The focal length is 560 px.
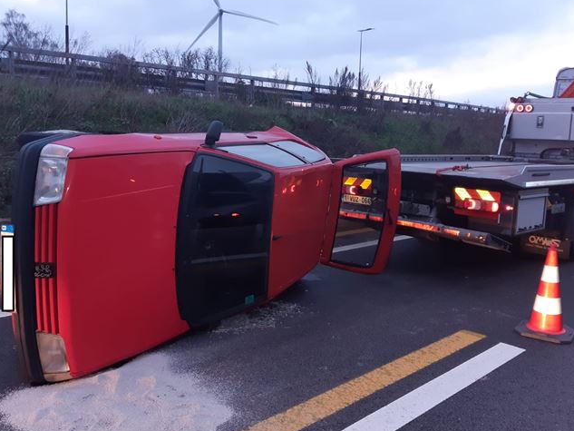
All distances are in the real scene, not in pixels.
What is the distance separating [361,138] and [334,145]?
162 cm

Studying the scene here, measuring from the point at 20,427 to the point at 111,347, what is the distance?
743 millimetres

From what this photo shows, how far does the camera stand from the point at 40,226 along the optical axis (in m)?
3.48

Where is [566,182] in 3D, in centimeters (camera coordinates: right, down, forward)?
(341, -40, 670)

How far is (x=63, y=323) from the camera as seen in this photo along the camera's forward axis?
3613mm

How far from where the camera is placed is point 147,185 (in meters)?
3.84

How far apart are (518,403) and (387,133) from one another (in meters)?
15.7

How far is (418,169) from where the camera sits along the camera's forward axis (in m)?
6.82

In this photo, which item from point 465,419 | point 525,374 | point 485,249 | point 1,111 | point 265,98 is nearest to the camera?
point 465,419

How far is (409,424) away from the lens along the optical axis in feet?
11.1

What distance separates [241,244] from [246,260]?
171mm

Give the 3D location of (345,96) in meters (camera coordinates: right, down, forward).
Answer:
(1.93, -3.94, 18.53)

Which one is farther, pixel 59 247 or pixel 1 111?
pixel 1 111

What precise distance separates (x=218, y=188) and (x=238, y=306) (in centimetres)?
108

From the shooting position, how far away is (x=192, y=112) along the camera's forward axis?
1318 cm

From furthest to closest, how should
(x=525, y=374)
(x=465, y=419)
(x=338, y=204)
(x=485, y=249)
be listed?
(x=485, y=249) > (x=338, y=204) > (x=525, y=374) > (x=465, y=419)

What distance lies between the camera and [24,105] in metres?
10.1

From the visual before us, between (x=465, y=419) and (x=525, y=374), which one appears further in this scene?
(x=525, y=374)

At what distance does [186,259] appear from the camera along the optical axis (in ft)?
13.7

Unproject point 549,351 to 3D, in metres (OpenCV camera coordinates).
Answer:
(2.14, 1.11, 4.51)

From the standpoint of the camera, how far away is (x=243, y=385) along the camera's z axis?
3867mm

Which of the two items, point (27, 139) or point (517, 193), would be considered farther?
point (517, 193)

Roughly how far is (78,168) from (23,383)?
5.00 ft
